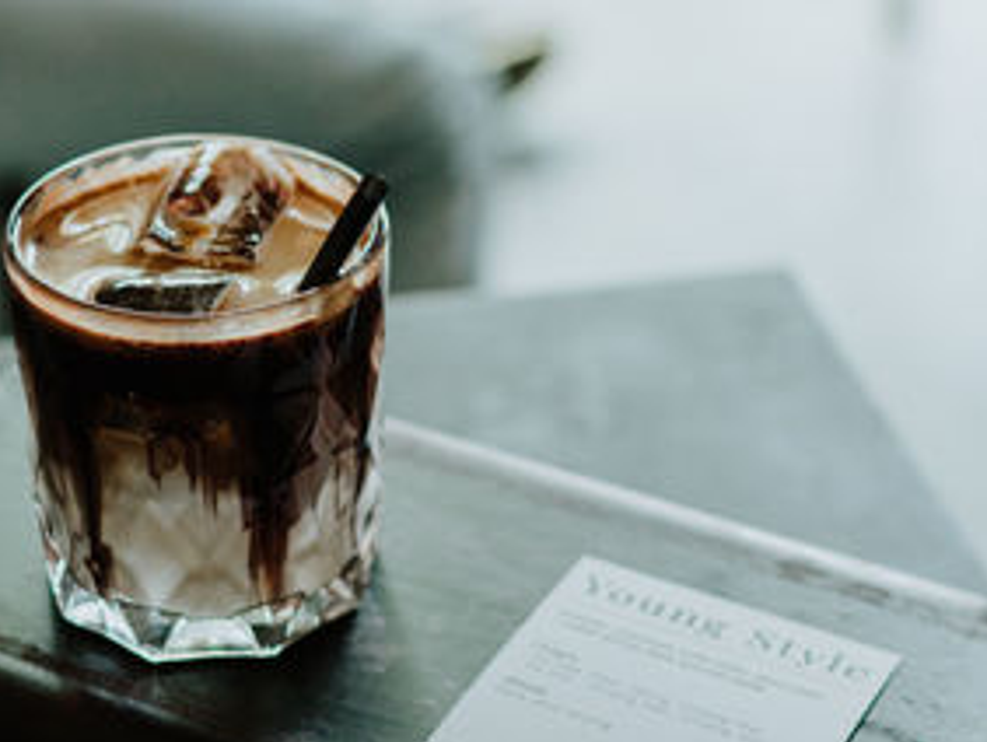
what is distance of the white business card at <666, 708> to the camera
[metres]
About 0.65 metres.

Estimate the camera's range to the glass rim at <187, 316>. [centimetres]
About 61 centimetres.

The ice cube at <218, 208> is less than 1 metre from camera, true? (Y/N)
Y.

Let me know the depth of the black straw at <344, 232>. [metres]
About 0.63 metres.

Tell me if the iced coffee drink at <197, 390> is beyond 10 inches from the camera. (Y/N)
Y.

